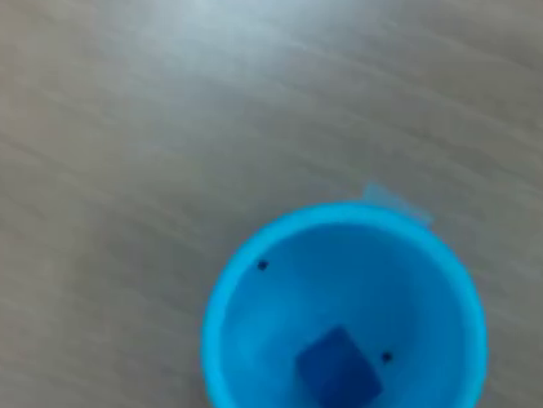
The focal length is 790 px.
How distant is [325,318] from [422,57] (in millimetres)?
121

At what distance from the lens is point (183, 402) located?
35.3cm

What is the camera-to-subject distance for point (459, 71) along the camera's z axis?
0.35 metres

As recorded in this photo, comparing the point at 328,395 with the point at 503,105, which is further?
the point at 503,105

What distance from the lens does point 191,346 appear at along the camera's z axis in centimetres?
35.2

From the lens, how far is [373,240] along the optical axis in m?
0.33

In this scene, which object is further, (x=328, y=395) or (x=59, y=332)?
(x=59, y=332)

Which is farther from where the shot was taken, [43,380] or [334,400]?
[43,380]

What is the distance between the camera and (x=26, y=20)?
1.119ft

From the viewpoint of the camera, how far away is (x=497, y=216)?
352 millimetres

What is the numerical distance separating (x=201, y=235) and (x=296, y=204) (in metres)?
0.04

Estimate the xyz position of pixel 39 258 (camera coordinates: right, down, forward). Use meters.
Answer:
(-0.104, 0.024, 0.347)

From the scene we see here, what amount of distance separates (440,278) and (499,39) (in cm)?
12.1

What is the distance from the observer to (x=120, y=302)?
34.9cm

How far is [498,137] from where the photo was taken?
0.35 meters

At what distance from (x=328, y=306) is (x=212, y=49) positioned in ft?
0.40

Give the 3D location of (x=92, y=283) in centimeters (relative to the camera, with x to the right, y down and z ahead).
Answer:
(-8.0, 3.6, 34.8)

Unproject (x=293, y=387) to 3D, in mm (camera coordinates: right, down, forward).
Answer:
(9, 78, 336)

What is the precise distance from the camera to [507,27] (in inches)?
13.70

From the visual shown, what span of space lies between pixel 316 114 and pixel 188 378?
0.430ft
